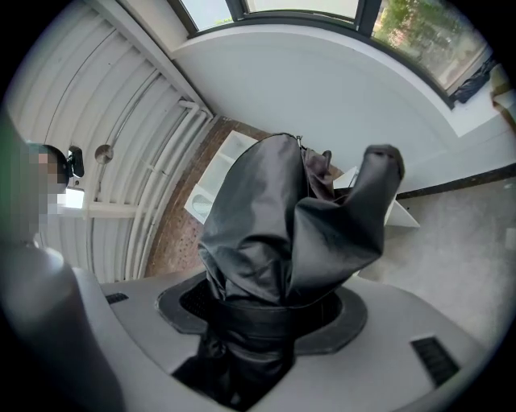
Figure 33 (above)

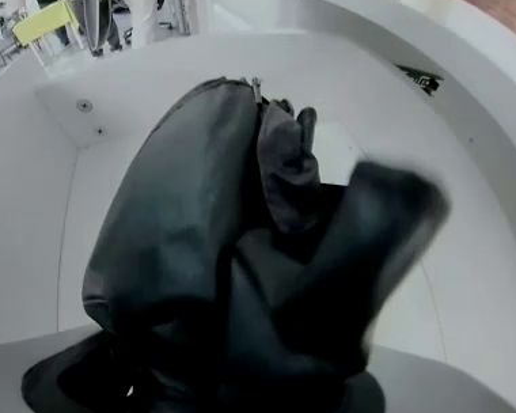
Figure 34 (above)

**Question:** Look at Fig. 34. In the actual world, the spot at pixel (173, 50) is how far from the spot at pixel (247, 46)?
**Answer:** The distance is about 0.06 m.

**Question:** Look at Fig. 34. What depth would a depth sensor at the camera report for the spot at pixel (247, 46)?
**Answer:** Its depth is about 0.14 m.

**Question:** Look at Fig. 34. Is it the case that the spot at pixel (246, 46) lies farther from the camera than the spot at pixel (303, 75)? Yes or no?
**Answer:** no

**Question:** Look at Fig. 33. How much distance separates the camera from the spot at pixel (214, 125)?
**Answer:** Looks like 1.68 m.

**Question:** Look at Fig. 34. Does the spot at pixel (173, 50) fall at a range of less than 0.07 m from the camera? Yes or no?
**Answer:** no

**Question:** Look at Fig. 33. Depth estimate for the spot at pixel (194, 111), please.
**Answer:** Roughly 1.21 m.

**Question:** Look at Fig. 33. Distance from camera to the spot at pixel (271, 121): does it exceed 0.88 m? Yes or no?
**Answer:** yes

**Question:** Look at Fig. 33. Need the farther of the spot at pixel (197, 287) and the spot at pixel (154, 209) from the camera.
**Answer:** The spot at pixel (154, 209), by depth.

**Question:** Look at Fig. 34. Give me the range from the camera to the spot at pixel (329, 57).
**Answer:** Depth: 0.16 m.

